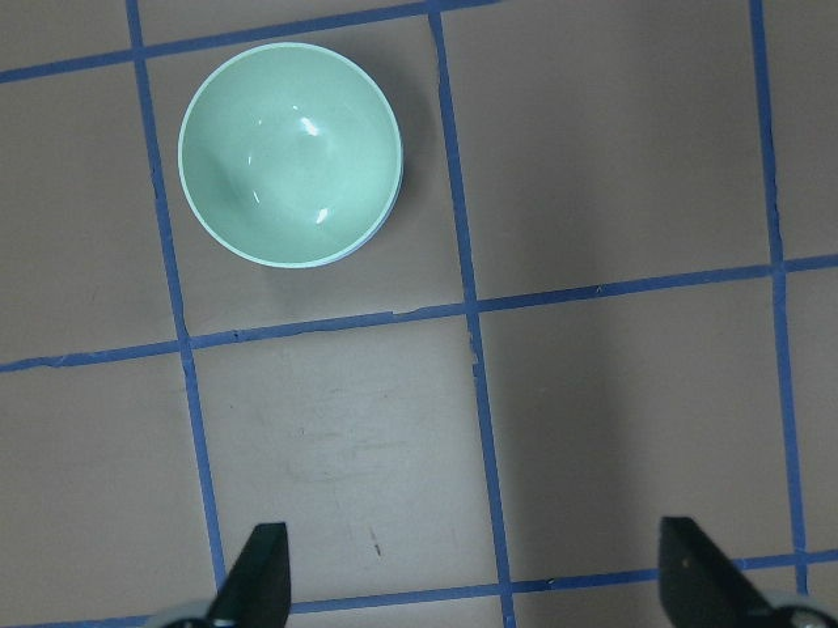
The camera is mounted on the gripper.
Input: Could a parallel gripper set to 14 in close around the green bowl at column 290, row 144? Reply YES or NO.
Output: YES.
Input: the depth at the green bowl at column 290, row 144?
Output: About 47.4 cm.
